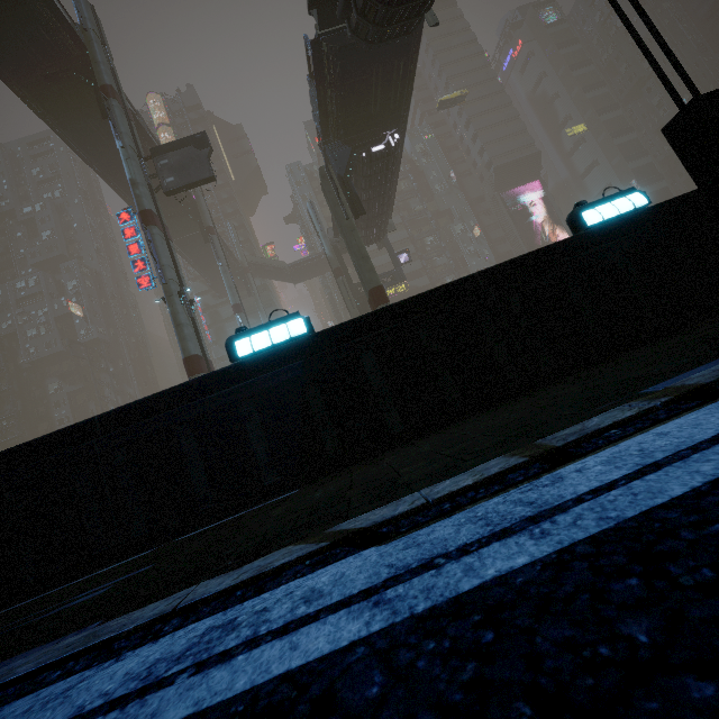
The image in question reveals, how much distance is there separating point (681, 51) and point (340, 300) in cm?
9135

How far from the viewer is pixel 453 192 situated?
66312mm

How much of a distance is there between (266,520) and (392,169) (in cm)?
2615

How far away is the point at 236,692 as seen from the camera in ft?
2.75

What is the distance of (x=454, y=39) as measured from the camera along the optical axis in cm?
6731

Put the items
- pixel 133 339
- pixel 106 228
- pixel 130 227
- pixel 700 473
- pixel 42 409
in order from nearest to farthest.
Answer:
pixel 700 473
pixel 130 227
pixel 42 409
pixel 133 339
pixel 106 228

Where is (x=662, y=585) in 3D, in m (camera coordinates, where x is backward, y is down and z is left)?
(-0.65, 0.41, -0.54)

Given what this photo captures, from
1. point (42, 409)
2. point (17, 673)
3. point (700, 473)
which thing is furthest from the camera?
point (42, 409)

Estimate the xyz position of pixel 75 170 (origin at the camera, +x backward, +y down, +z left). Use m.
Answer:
(-68.75, -36.20, 54.25)

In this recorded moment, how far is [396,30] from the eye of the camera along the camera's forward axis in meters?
14.9

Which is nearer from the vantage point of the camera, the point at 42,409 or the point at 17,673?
the point at 17,673

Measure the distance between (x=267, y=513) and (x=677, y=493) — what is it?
3.45 meters

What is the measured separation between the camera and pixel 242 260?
2084 inches

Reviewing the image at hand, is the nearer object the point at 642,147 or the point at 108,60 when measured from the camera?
the point at 108,60

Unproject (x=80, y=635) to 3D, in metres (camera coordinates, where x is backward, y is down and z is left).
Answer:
(-1.81, 1.39, 1.40)

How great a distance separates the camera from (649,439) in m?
1.40

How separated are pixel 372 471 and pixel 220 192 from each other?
7317cm

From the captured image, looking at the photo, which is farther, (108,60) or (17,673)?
(108,60)

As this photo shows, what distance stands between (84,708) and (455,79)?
85350 mm

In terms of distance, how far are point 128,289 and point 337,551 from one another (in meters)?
86.5

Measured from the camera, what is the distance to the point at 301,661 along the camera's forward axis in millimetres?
859

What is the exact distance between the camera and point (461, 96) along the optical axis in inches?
1911

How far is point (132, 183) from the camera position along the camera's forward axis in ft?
67.5
